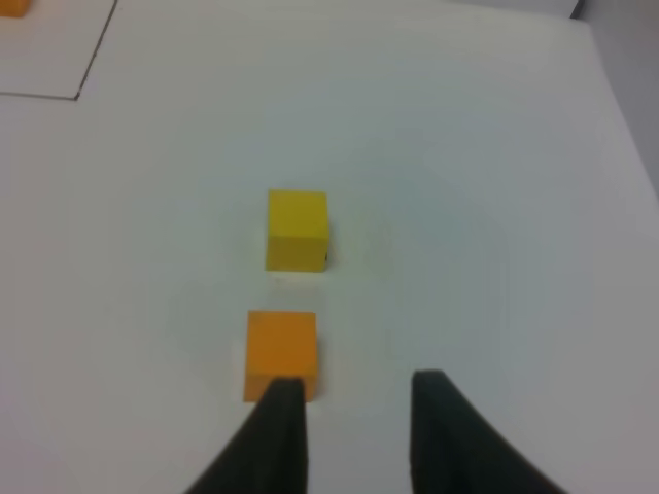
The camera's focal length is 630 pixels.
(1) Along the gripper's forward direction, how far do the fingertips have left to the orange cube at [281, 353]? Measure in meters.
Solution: Close to 0.204 m.
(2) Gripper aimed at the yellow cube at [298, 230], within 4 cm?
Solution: Nope.
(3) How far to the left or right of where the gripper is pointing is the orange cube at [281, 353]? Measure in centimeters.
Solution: 2.4 cm to the left.
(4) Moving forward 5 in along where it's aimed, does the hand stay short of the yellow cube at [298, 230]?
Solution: Yep.
